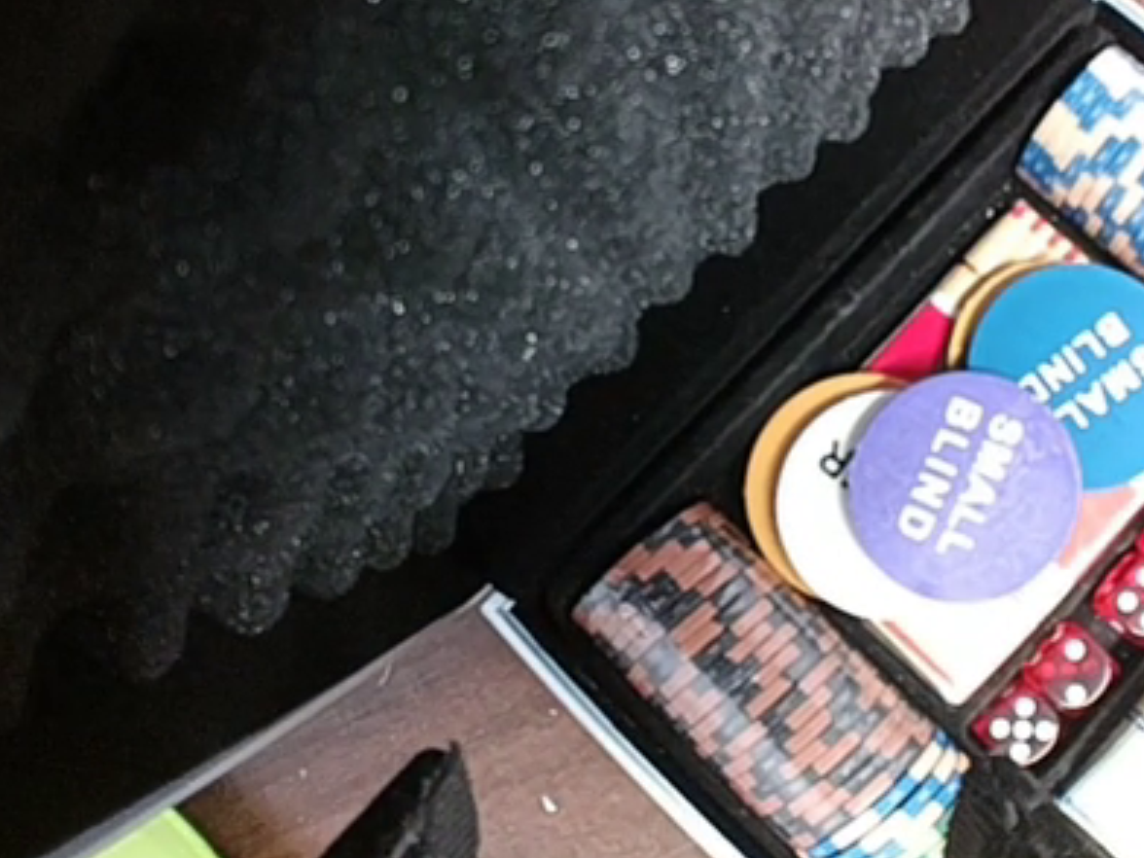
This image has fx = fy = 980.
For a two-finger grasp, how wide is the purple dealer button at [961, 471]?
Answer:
About 4.5 centimeters across.
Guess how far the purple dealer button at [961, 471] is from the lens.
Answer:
Maybe 18.8 centimeters.
